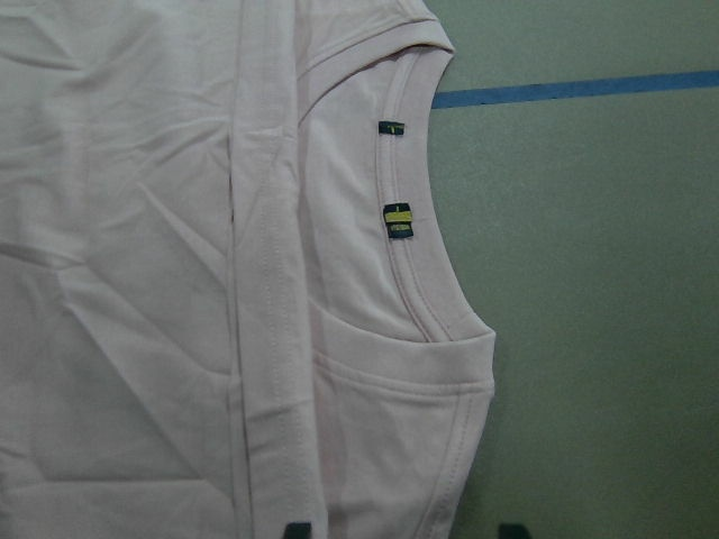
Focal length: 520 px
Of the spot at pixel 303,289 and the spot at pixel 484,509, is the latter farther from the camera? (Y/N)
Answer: N
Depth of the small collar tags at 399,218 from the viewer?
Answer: 0.232 m
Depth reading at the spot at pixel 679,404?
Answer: 0.200 m
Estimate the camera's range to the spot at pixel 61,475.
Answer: 0.193 m
